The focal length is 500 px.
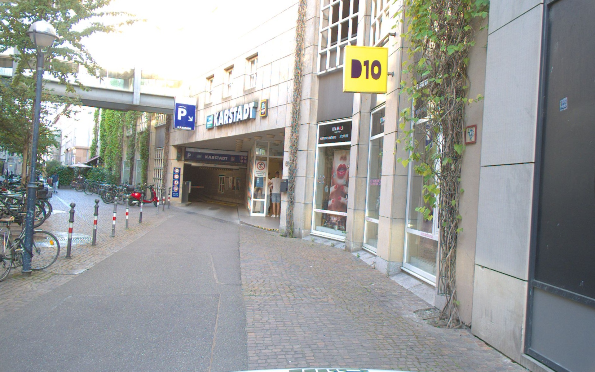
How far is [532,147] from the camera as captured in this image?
454 cm

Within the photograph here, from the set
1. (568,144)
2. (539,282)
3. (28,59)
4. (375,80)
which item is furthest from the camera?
(28,59)

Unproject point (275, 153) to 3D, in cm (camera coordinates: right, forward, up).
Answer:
(-117, 2148, 119)

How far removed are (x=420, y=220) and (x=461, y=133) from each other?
316cm

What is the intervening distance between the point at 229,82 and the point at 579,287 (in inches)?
747

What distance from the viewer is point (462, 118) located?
19.8 ft

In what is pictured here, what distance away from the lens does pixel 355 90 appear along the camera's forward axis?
9.27m

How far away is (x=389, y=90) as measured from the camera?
31.4 ft

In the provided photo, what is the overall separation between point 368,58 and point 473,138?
3.89 metres

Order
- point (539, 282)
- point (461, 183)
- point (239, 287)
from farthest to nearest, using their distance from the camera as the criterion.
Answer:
point (239, 287), point (461, 183), point (539, 282)

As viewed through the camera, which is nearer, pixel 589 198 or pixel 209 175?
pixel 589 198

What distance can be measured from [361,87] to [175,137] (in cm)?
2015

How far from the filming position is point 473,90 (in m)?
5.93

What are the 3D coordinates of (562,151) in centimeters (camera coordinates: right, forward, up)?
(216, 416, 25)

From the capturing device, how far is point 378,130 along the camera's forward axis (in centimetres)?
1198

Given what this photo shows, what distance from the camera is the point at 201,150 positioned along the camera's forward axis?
94.0 feet

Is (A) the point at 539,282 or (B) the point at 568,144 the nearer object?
(B) the point at 568,144

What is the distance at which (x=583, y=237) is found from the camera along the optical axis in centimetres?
388

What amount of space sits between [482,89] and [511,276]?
2.10 m

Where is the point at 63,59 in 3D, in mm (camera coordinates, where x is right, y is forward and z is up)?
(-6275, 13142, 3103)

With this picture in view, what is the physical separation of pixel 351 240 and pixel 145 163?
24.1 meters

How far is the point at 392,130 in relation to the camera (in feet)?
30.6

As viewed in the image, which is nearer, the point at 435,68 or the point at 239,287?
the point at 435,68
